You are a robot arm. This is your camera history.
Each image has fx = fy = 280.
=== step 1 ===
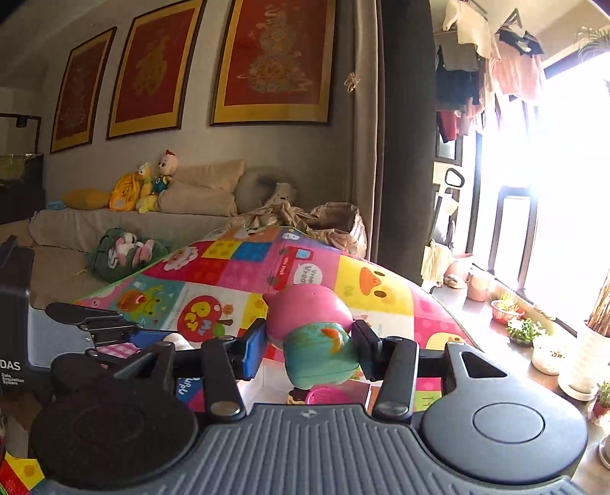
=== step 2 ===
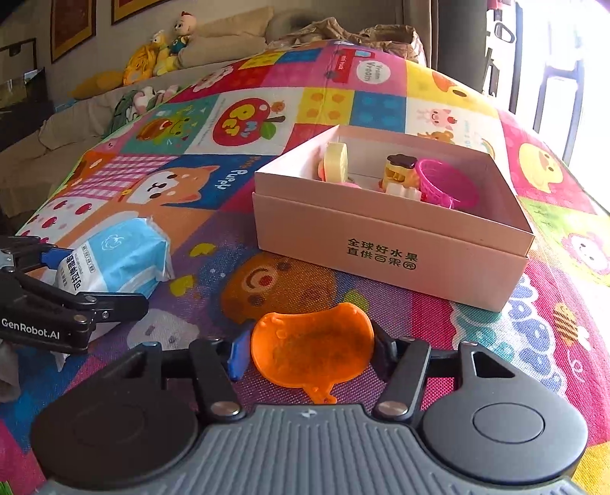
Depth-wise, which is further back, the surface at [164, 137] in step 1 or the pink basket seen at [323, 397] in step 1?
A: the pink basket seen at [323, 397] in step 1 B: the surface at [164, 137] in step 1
B

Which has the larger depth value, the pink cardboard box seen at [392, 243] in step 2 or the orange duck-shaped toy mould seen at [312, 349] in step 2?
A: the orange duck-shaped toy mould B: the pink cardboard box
B

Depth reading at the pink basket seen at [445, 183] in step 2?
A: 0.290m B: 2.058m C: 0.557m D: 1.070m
A

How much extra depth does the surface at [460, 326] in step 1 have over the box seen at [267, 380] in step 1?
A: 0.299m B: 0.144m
B

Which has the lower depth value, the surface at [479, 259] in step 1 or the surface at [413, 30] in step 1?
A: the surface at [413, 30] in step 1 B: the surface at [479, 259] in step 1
A

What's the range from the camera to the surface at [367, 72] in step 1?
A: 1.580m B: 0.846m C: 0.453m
B

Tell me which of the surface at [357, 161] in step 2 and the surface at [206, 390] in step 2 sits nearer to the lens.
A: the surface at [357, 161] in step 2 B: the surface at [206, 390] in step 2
B

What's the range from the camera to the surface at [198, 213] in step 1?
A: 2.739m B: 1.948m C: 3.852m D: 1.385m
D

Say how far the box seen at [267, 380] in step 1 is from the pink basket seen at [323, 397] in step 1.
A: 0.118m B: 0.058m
A

